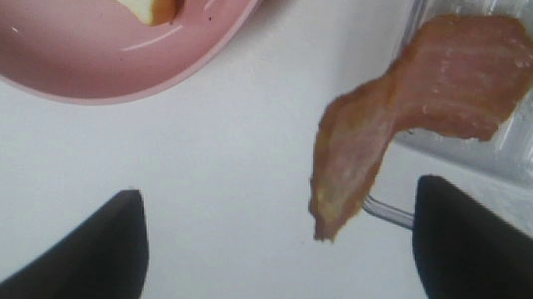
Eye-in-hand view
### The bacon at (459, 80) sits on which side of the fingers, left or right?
Right, as far as I can tell.

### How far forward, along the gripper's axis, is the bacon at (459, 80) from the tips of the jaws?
Approximately 73mm.

